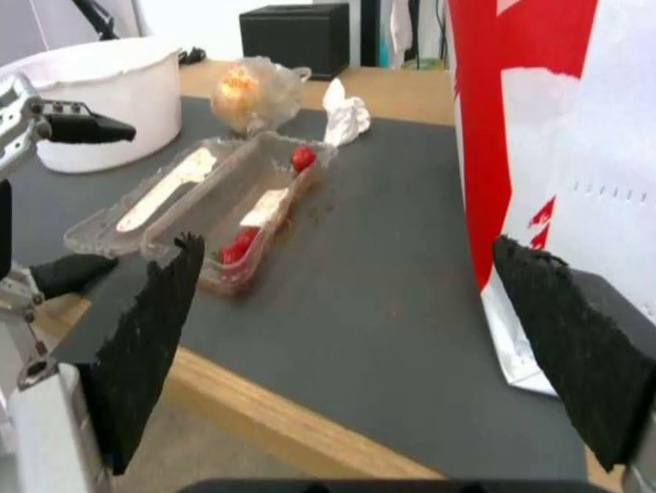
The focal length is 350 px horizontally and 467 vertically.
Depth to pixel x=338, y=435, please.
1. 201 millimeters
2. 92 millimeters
1
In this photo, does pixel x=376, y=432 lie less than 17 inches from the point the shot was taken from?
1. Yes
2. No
1
